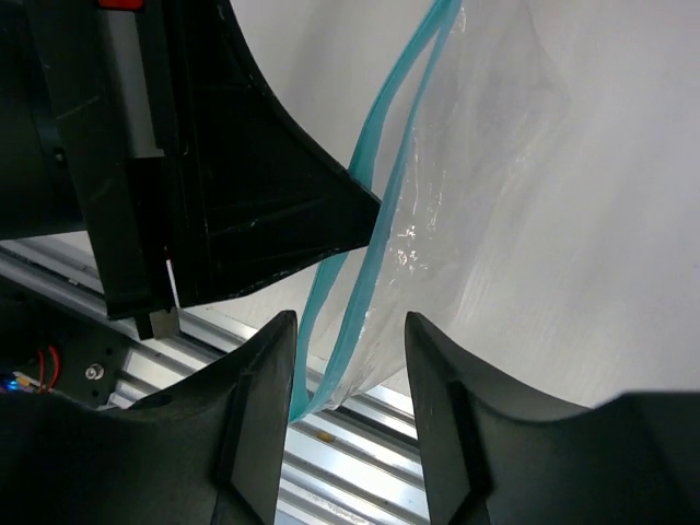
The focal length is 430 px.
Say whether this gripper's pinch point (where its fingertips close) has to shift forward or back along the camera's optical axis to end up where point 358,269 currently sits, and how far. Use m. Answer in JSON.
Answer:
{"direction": "forward", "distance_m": 0.185}

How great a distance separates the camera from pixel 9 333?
34.1 centimetres

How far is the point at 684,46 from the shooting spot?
0.292 meters

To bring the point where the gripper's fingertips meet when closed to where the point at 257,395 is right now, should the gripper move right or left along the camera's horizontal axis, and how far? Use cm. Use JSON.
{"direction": "left", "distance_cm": 1.8}

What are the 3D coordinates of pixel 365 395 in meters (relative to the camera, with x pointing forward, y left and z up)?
(0.338, -0.009, -0.101)

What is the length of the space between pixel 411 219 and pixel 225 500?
0.267 metres

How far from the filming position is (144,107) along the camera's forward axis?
9.0 cm

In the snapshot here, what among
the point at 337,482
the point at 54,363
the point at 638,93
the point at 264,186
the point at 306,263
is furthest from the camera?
the point at 54,363

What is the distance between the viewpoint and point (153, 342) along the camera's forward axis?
365 millimetres

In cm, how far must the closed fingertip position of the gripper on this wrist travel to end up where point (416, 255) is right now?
18.1

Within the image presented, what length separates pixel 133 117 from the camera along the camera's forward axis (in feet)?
0.296

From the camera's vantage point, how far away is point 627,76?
298 mm

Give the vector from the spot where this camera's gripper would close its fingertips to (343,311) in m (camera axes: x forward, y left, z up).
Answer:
(0.188, 0.006, -0.015)

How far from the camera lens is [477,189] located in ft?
1.040

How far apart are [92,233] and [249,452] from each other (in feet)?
0.195

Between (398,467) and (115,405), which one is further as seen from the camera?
(115,405)

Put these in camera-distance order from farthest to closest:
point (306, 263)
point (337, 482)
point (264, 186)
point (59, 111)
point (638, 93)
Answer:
point (337, 482), point (638, 93), point (306, 263), point (264, 186), point (59, 111)

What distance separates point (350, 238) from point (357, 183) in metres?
0.022

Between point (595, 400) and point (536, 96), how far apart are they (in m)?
0.225

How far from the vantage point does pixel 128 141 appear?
91 millimetres

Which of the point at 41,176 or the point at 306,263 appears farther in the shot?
the point at 306,263

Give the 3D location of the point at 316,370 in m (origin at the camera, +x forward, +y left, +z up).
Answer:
(0.344, 0.030, -0.083)

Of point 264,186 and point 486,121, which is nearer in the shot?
point 264,186

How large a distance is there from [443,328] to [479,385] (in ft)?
0.807

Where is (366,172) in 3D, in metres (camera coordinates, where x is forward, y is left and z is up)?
(0.162, -0.005, 0.036)

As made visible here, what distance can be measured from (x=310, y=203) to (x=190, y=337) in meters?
0.266

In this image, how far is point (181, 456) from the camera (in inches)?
2.05
